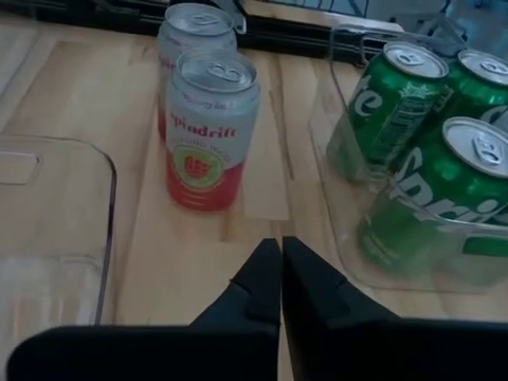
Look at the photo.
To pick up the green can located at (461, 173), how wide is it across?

5.3cm.

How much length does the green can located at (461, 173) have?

13.0cm.

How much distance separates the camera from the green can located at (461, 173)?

20.5cm.

